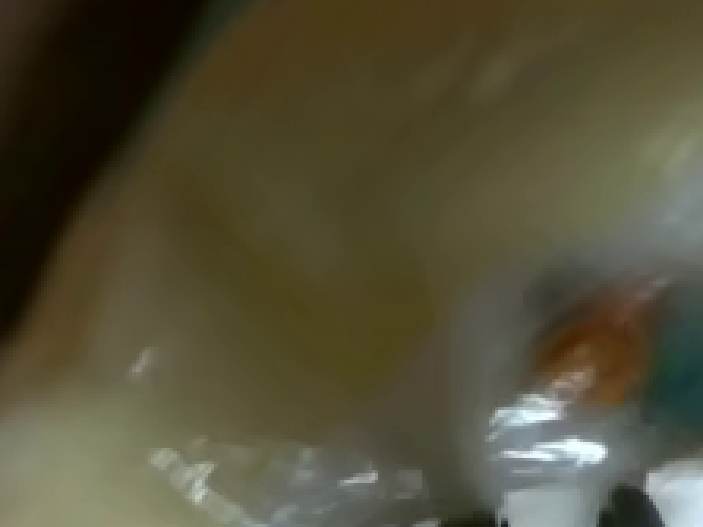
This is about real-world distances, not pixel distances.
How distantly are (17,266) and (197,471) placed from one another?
0.026m

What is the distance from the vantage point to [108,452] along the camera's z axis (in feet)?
0.344

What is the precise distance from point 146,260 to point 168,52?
18mm

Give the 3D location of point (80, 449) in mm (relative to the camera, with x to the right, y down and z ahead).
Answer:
(-25, 17, 105)

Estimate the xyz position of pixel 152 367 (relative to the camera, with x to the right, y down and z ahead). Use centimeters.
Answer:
(-1.7, 0.9, 9.6)

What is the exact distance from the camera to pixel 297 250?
8.4cm

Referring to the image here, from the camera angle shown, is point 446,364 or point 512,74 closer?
point 512,74

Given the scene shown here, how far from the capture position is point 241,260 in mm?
86

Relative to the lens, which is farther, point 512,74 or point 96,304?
point 96,304

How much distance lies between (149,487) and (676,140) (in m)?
0.064

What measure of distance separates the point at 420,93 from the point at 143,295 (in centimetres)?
3.2

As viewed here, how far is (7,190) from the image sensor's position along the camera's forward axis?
0.299 ft

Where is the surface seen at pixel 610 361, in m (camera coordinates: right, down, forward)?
(0.024, 0.009, 0.093)

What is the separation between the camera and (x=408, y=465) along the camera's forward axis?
0.335 ft

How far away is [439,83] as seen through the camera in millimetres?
71

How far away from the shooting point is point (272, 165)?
78 mm

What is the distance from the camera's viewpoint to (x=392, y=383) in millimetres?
94

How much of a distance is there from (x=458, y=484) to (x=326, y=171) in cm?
4.0

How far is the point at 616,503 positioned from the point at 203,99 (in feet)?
0.158

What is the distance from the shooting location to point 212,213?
3.25 inches
